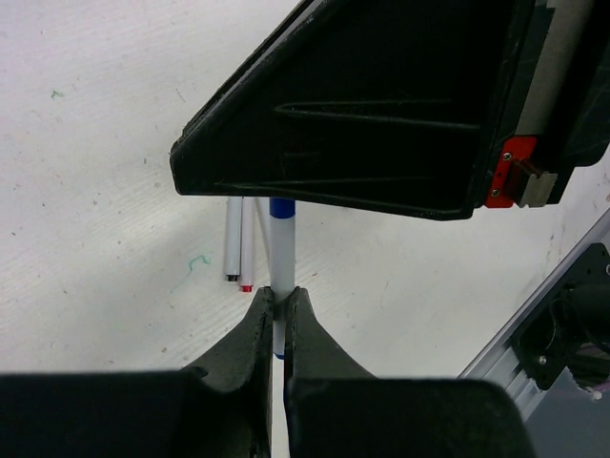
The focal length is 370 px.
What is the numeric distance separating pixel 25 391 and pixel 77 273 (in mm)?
246

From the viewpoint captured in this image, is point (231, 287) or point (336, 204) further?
point (231, 287)

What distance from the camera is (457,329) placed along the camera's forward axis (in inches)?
14.41

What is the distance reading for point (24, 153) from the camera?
9.30 inches

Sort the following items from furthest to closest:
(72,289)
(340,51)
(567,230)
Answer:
1. (567,230)
2. (72,289)
3. (340,51)

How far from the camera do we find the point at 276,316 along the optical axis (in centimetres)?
10.8

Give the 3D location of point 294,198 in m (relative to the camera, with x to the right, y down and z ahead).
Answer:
(-0.005, -0.009, 0.104)

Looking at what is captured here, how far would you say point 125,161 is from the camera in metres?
0.260

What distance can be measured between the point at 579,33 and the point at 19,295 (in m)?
0.291

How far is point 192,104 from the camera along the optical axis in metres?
0.283

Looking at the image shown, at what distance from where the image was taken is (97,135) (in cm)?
25.4

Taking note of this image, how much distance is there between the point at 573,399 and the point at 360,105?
1.637 feet

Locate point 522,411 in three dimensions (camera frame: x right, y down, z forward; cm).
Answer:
(22.2, 18.8, 38.5)

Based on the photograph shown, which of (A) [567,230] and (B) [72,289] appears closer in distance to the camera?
(B) [72,289]

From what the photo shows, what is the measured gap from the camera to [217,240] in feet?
0.920

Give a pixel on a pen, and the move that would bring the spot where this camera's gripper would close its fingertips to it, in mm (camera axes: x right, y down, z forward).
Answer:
(282, 250), offset (-2, -18, -20)

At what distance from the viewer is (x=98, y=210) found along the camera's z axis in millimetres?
250

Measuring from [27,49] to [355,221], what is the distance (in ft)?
0.879
